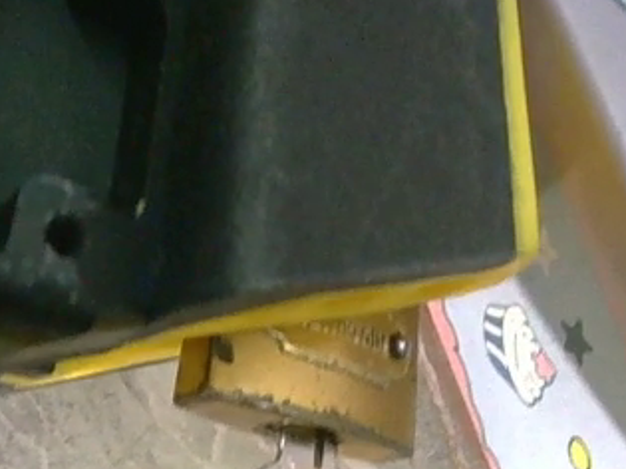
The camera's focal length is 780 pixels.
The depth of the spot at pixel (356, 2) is 6.5 cm.
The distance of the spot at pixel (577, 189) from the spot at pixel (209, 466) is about 8.5 cm.
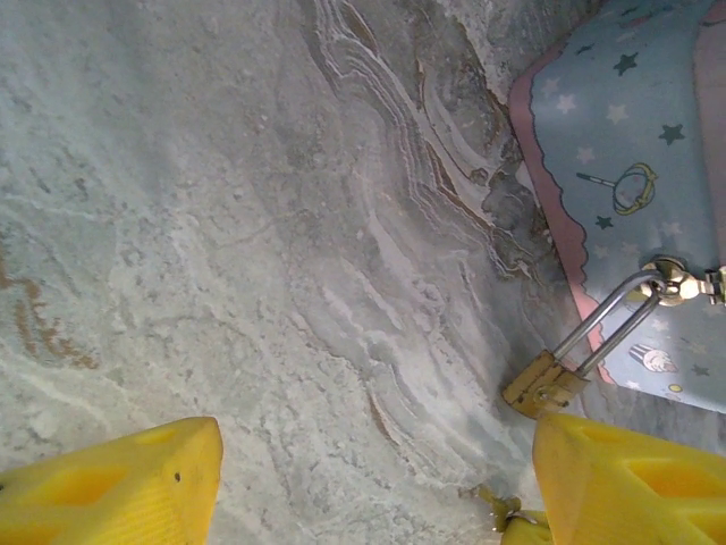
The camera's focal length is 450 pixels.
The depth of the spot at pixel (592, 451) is 7.1 cm.
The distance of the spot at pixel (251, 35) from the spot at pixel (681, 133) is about 12.3 cm.
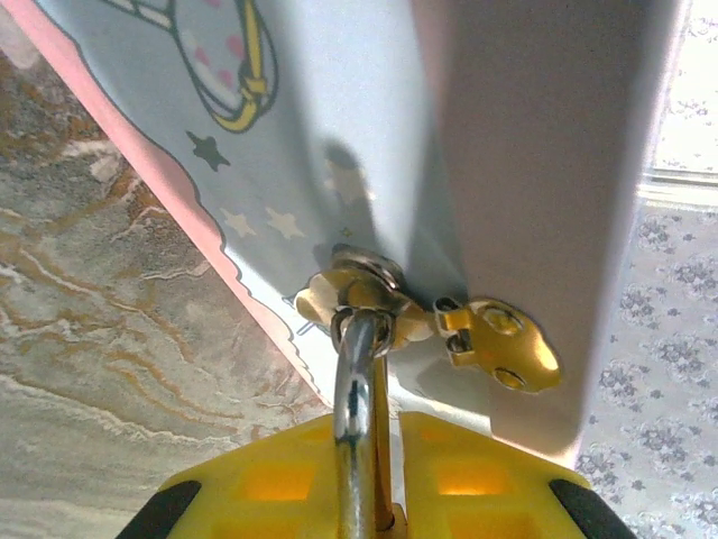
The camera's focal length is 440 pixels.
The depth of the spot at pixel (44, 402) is 7.1 cm.
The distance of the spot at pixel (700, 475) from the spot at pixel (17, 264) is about 68.3 cm.
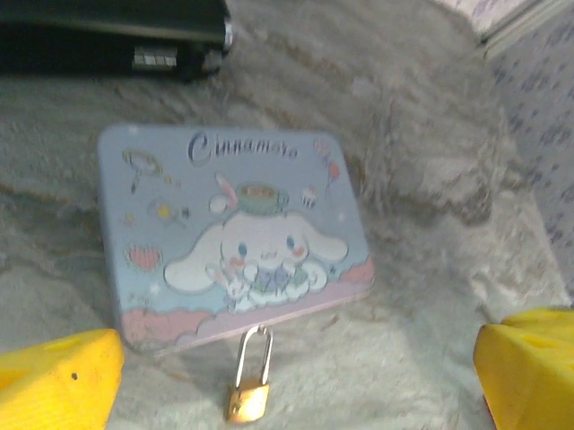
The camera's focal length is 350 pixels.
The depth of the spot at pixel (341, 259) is 25.2 cm.
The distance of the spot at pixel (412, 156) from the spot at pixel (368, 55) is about 15.2 cm.
